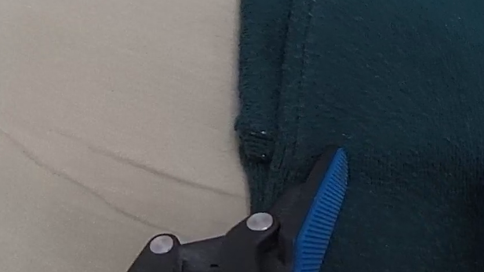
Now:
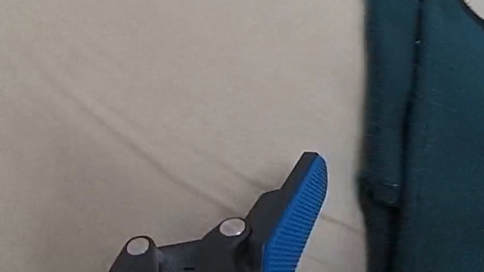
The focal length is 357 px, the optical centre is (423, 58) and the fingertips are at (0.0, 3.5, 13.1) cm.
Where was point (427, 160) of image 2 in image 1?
[310, 91]
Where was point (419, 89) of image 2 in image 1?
[294, 5]
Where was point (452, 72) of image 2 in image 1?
out of view
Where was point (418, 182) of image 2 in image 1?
[295, 122]
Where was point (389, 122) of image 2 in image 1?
[256, 53]
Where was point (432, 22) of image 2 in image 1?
out of view
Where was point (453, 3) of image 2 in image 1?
out of view
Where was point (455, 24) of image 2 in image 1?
out of view
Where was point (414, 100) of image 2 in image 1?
[289, 20]
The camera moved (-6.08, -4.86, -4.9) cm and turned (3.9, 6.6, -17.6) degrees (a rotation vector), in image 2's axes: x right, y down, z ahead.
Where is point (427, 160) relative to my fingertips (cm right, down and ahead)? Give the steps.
In image 1: (310, 91)
Lens distortion: small
With the camera's turn undone = (310, 91) rotated by (-3.9, -6.6, 17.6) degrees = (254, 73)
Parallax in x = 254 - 427 = -173 px
Pixels from centre = 254 - 423 = -169 px
Depth = (focal length · move right - pixels from centre · move ahead) / parallax = (357 · (-6.08) - (-169) · (-4.9)) / (-173) = (-2170.56 - 828.1) / (-173) = -2998.66 / (-173) = 17.3 cm
Right of the camera ≈ 0.2 cm
Down from the camera ≈ 5.1 cm
From the fingertips = (right, down, depth) - fingertips = (0.2, 5.1, 17.3) - (0.0, 3.5, 13.1) = (0.2, 1.6, 4.2) cm
Between the fingers? no
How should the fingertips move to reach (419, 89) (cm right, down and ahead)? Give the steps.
In image 1: (294, 5)
Lens distortion: small
With the camera's turn undone = (294, 5) rotated by (-3.9, -6.6, 17.6) degrees = (267, -17)
Parallax in x = 267 - 419 = -152 px
Pixels from centre = 267 - 423 = -156 px
Depth = (focal length · move right - pixels from centre · move ahead) / parallax = (357 · (-6.08) - (-156) · (-4.9)) / (-152) = (-2170.56 - 764.4) / (-152) = -2934.96 / (-152) = 19.3 cm
Right of the camera = (x - centre x) · depth / focal length = (419 - 423) · 19.3 / 357 = -0.2 cm
Down from the camera = (y - centre y) · depth / focal length = (89 - 58) · 19.3 / 357 = 1.7 cm
From the fingertips = (right, down, depth) - fingertips = (-0.2, 1.7, 19.3) - (0.0, 3.5, 13.1) = (-0.2, -1.8, 6.2) cm
Between the fingers? no
